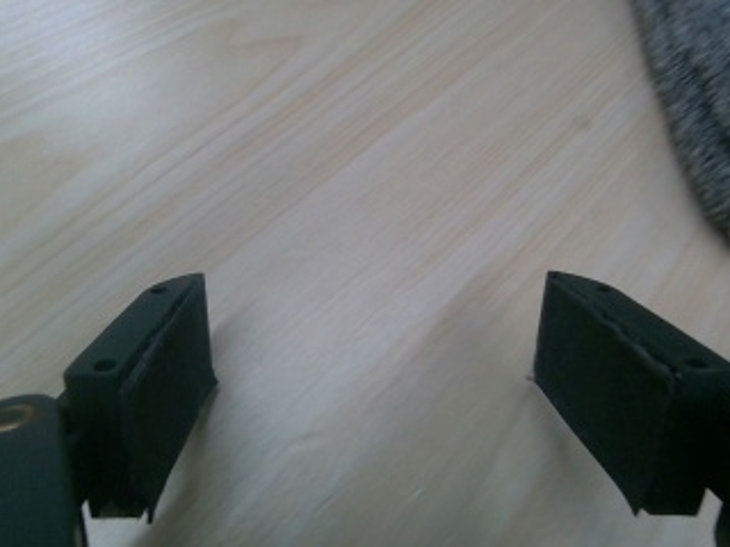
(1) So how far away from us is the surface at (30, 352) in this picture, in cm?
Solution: Around 10.1 cm.
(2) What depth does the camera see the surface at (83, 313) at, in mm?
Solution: 107 mm from the camera.
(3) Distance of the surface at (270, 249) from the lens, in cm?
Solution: The surface at (270, 249) sits about 12.1 cm away.
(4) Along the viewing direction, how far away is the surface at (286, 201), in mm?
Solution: Its depth is about 129 mm.
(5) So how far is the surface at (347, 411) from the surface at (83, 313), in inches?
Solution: My estimate is 2.5 in.
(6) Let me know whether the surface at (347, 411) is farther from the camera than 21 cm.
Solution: nope
